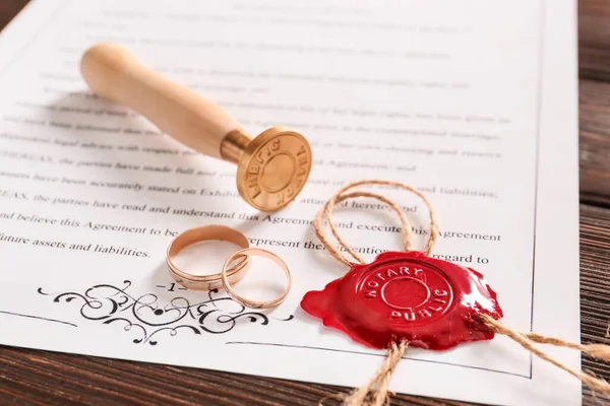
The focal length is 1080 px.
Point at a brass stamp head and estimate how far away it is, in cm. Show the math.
Location: (273, 168)
Edge pixels: (252, 205), (295, 132)
Size in the image = √((295 − 252)² + (205 − 132)²) = 85 px
True size ≈ 2.4 cm
Distance = focal length × true size ÷ size in the image = 1080 × 2.4 ÷ 85 = 30.5 cm
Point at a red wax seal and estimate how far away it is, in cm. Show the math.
Location: (407, 302)
Edge pixels: (303, 300), (498, 305)
Size in the image = √((498 − 303)² + (305 − 300)²) = 195 px
True size ≈ 4.9 cm
Distance = focal length × true size ÷ size in the image = 1080 × 4.9 ÷ 195 = 27.1 cm
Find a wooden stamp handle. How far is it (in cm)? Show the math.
Location: (158, 97)
Edge pixels: (84, 55), (243, 132)
Size in the image = √((243 − 84)² + (132 − 55)²) = 177 px
True size ≈ 5.3 cm
Distance = focal length × true size ÷ size in the image = 1080 × 5.3 ÷ 177 = 32.3 cm
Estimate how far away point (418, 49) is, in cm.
37.9
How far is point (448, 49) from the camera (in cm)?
37.7
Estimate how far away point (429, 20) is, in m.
0.393
